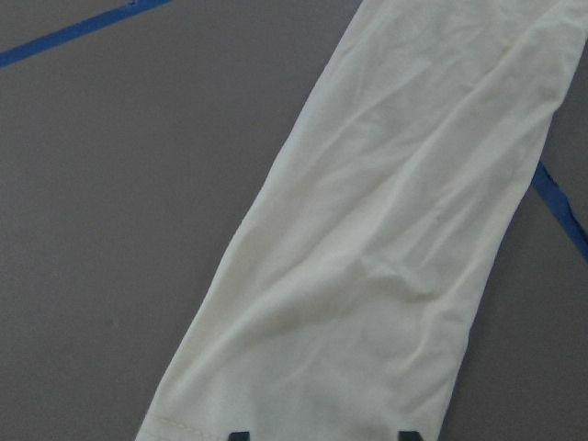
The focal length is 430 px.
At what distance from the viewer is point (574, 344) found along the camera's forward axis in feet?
0.56

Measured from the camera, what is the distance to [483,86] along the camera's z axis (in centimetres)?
20.5

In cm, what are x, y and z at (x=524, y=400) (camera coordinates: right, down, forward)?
(8.8, 6.8, 16.4)

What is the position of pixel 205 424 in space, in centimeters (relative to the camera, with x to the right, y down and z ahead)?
(-3.3, 7.5, 16.0)

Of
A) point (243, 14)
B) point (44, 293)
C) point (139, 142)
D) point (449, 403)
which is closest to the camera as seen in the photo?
point (449, 403)

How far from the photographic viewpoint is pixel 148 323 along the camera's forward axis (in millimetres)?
181

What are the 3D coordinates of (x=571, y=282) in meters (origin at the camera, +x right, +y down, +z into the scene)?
(0.115, 0.025, 0.178)

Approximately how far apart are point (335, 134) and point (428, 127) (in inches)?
1.72

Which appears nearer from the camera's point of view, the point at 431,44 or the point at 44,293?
the point at 44,293

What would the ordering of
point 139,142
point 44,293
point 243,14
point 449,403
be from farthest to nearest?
point 243,14 → point 139,142 → point 44,293 → point 449,403

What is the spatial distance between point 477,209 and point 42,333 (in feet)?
0.64

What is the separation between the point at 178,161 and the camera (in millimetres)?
204

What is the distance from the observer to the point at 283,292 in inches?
6.81

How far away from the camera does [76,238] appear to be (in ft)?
0.64

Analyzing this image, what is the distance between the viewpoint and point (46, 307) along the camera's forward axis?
185 mm

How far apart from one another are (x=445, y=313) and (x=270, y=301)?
0.230ft

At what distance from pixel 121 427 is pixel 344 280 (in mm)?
106

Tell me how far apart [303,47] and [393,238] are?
0.11 meters

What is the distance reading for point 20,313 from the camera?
18.5 cm

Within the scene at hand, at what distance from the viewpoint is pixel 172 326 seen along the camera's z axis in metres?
0.18

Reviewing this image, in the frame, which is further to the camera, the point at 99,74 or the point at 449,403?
the point at 99,74

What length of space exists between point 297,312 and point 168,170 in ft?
0.30

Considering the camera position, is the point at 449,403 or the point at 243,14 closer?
the point at 449,403
